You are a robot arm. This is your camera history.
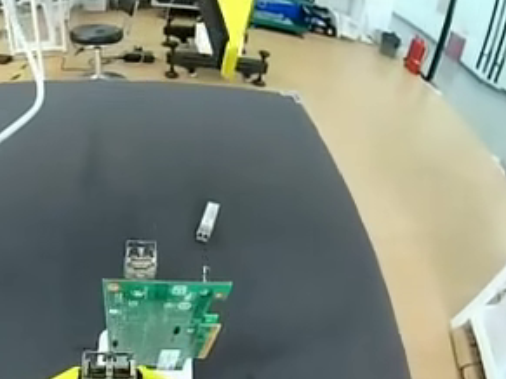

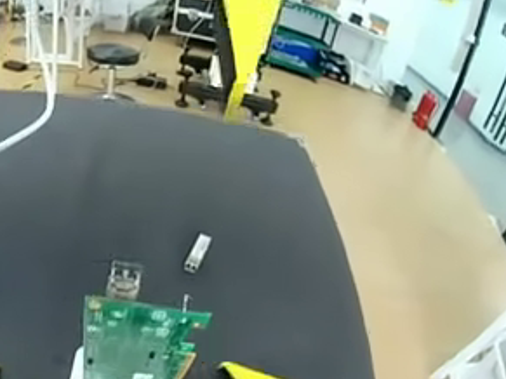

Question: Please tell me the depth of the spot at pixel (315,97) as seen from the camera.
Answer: 342.8 cm.

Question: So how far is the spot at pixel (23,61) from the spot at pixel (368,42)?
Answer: 394.4 cm.

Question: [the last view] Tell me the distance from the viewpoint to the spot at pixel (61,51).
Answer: 256.2 cm.

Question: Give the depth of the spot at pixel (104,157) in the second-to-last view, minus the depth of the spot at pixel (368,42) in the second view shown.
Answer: -391.6 cm.

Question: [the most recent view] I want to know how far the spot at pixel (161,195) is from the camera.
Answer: 46.5 cm.

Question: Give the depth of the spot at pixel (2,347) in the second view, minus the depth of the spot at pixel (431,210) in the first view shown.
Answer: -174.7 cm.

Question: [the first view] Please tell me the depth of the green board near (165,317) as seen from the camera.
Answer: 19.3 cm.

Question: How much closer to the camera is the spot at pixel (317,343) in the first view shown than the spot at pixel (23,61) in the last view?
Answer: 208.0 cm.

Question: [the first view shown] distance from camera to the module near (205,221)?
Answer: 40.0 cm.

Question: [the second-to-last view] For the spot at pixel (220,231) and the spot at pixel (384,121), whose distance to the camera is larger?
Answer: The spot at pixel (384,121).

